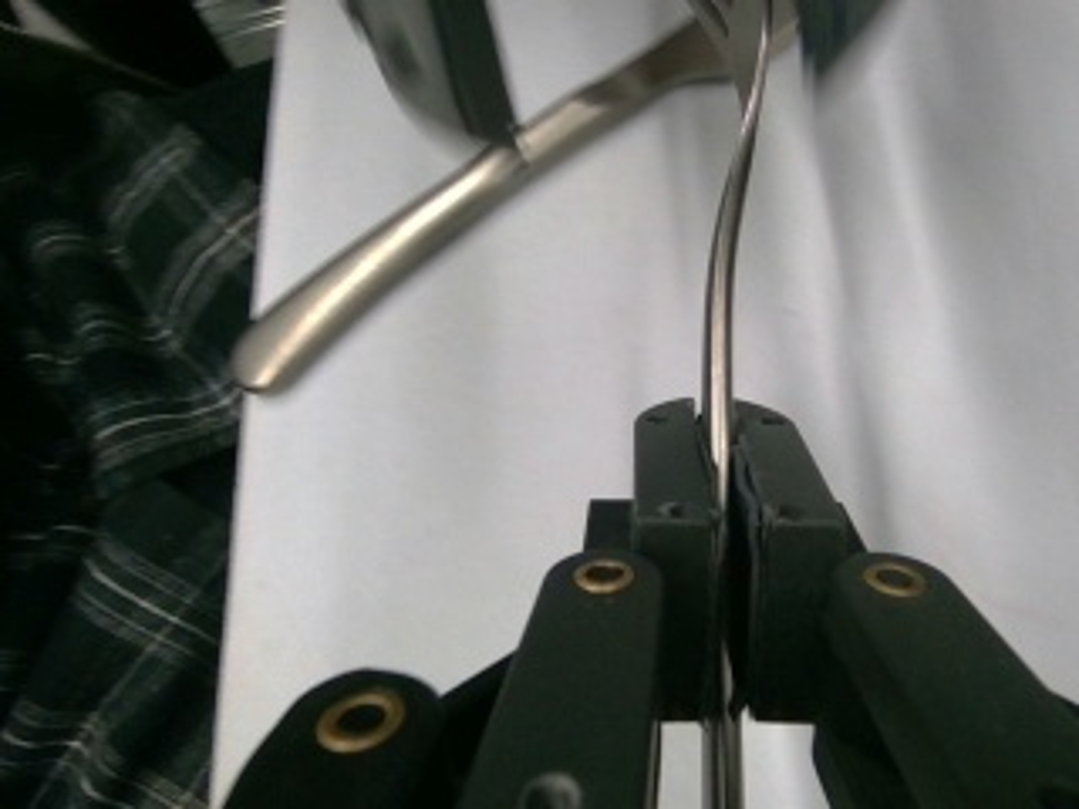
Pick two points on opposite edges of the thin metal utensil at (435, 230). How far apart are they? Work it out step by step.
True size ≈ 13.5 cm
Opposite edges: (234, 369), (709, 42)
Size in pixels = √((709 - 234)² + (369 - 42)²) = 577 px
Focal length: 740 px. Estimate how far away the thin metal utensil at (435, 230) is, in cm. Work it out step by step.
Depth = focal length · true size / size in pixels = 740 · 13.5 / 577 = 17.3 cm
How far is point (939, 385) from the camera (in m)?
0.140
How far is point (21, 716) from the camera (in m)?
0.233
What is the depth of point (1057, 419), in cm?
13.4
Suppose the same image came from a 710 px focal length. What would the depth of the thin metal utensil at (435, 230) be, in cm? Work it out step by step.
Depth = focal length · true size / size in pixels = 710 · 13.5 / 577 = 16.6 cm
